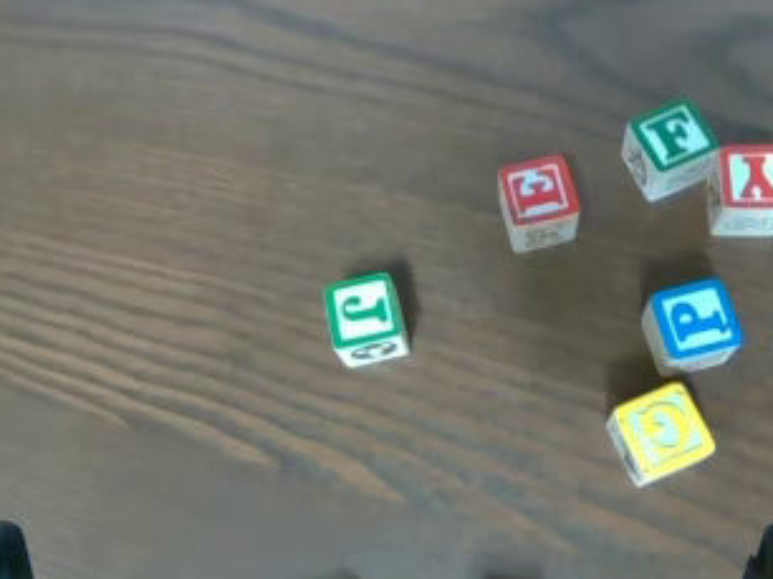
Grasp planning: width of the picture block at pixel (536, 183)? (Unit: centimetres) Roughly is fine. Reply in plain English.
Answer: The width of the picture block at pixel (536, 183) is 3cm.
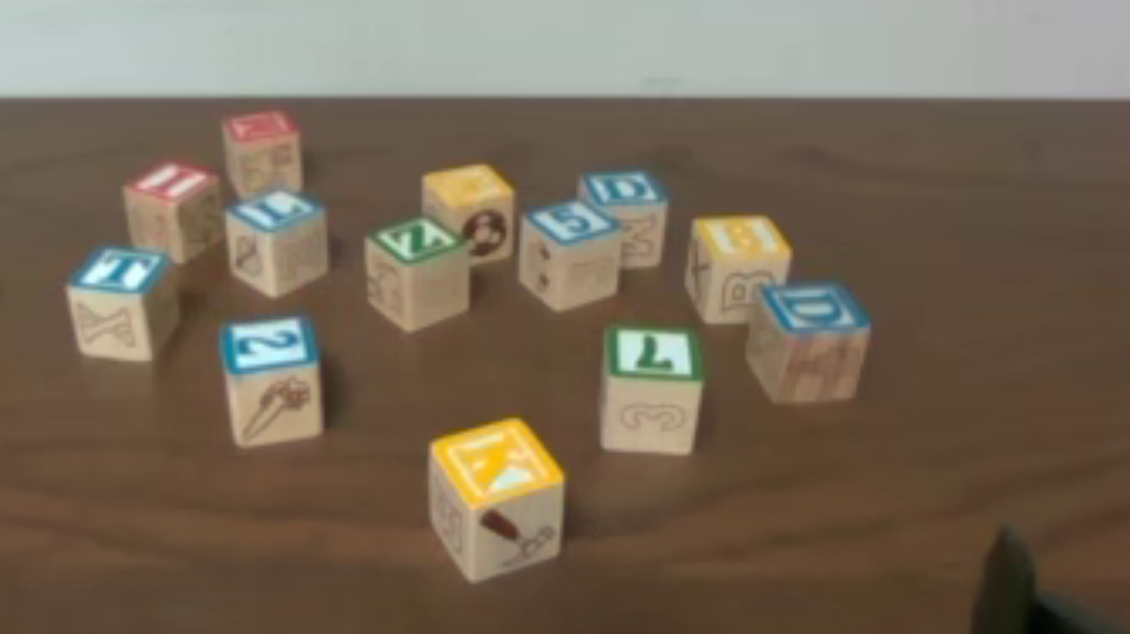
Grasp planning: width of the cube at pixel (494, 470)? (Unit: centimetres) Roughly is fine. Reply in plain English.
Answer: The width of the cube at pixel (494, 470) is 4cm.
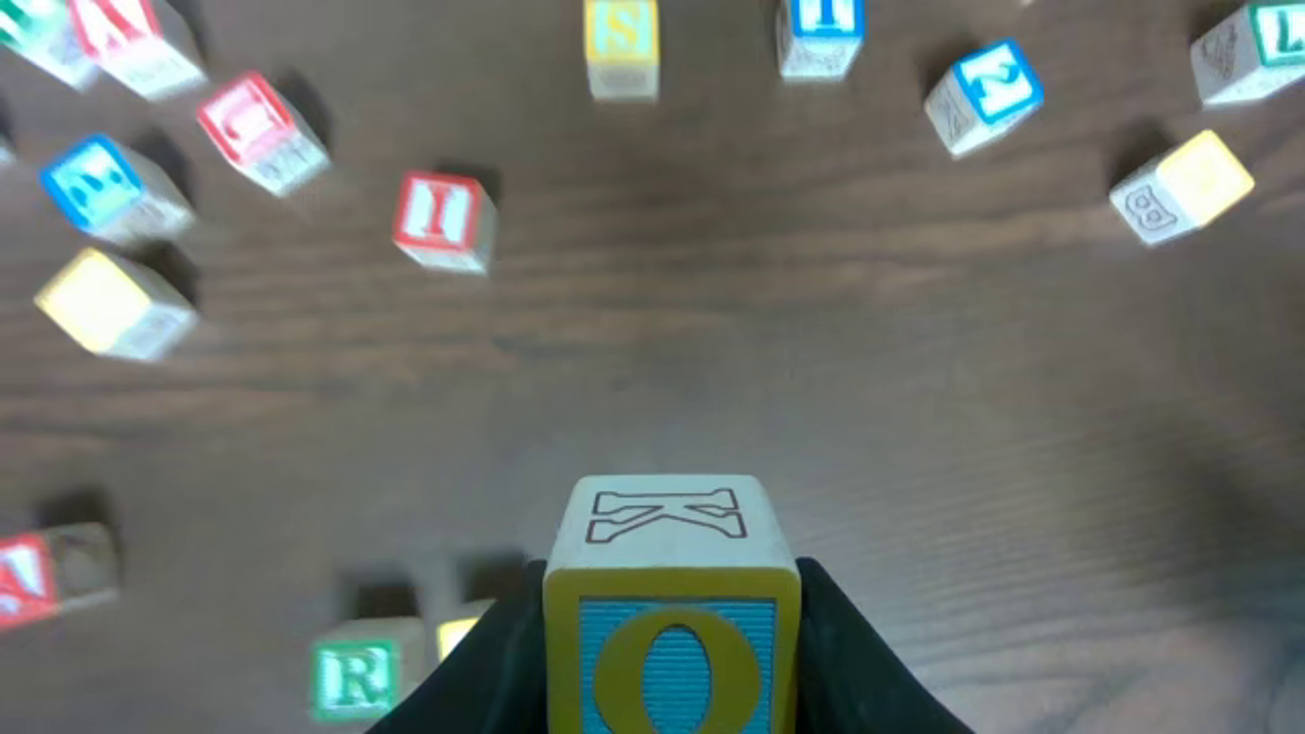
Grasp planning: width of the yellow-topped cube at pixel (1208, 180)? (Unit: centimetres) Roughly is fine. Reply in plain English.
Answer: The width of the yellow-topped cube at pixel (1208, 180) is 3cm.
